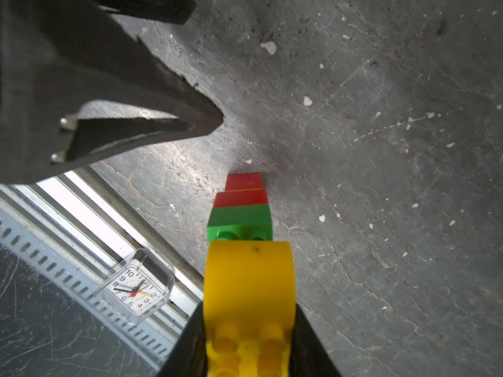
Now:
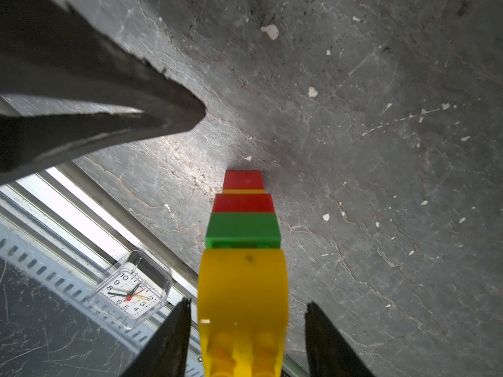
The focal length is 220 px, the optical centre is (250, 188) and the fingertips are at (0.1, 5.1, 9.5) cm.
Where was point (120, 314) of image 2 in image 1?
[124, 311]
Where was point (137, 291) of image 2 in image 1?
[141, 288]
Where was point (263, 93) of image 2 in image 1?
[263, 102]
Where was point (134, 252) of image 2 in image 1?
[140, 250]
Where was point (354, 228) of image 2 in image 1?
[349, 230]
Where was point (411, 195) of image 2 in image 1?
[402, 197]
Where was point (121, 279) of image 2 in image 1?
[127, 275]
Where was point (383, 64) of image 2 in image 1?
[371, 77]
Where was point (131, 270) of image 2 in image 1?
[137, 266]
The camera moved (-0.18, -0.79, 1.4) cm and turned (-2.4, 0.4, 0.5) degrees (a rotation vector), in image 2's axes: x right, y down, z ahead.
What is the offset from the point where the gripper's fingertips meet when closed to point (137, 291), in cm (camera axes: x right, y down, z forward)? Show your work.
Match in image 1: (141, 288)
Lens distortion: small
With the camera's turn undone = (141, 288) rotated by (2.4, -0.4, -0.5) degrees = (142, 278)
Parallax in y = 278 - 291 = -13 px
Pixels from centre = 278 - 188 = 90 px
Depth = (focal length × move down - pixels from centre × move ahead) / parallax = (220 × (-0.79) - 90 × 1.4) / (-13) = (-173.8 - 126) / (-13) = -299.8 / (-13) = 23.1 cm
Right of the camera ≈ -11.9 cm
Down from the camera ≈ 10.2 cm
Offset = (right, down, depth) - fingertips = (-11.9, 10.2, 23.1) - (0.1, 5.1, 9.5) = (-12.0, 5.1, 13.6) cm
Would closing now pinch that exact spot? no
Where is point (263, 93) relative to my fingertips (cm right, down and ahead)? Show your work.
Match in image 1: (263, 102)
Lens distortion: small
With the camera's turn undone = (263, 102) rotated by (2.4, -0.4, -0.5) degrees = (261, 91)
Parallax in x = 261 - 263 = -2 px, too small to triangulate
Estimated depth ≈ 17.4 cm
Right of the camera ≈ 1.0 cm
Down from the camera ≈ -7.0 cm
Offset = (right, down, depth) - fingertips = (1.0, -7.0, 17.4) - (0.1, 5.1, 9.5) = (0.9, -12.1, 7.9) cm
Would closing now pinch that exact spot? no
